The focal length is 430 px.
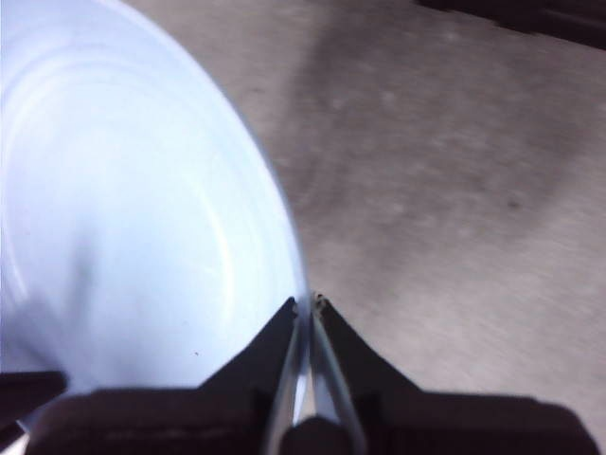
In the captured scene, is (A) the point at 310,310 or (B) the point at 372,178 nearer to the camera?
(A) the point at 310,310

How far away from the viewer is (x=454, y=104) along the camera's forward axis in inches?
11.77

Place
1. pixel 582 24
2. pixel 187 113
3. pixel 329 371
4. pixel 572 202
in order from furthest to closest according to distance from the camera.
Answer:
pixel 572 202 > pixel 582 24 > pixel 187 113 > pixel 329 371

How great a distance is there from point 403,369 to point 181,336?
20.8 centimetres

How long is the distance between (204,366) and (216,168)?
78 mm

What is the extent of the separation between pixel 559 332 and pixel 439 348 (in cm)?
7.8

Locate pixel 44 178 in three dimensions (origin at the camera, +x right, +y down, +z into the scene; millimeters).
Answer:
(-112, -20, 182)

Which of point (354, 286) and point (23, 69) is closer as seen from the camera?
point (23, 69)

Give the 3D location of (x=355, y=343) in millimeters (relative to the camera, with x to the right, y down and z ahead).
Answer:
(11, 28, 100)

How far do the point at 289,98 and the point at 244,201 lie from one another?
8.89 inches

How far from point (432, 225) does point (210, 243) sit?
197 mm

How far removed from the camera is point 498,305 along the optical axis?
29.6cm

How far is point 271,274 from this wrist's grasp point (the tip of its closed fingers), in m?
0.02

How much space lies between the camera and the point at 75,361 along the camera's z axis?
0.20m

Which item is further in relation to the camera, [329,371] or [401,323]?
[401,323]

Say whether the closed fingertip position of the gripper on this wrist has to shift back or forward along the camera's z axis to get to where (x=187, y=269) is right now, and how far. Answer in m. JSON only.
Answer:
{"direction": "forward", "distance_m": 0.031}

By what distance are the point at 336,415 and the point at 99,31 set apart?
0.462 ft

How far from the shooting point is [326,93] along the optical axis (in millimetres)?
337

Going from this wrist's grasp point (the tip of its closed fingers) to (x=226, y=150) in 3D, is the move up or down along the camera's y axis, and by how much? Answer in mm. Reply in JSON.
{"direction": "up", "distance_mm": 51}

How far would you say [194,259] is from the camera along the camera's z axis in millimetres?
163

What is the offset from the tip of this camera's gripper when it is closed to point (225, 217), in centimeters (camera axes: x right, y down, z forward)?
(-3.0, -2.9, 1.9)

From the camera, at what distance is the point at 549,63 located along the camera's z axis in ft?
0.90

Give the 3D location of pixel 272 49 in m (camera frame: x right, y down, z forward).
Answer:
(-0.032, -0.146, 0.354)

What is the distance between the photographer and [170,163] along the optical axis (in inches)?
6.16

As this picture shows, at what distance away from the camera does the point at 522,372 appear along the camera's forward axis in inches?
11.54

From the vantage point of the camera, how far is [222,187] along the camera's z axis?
15.0 centimetres

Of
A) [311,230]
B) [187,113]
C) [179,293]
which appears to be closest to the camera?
[187,113]
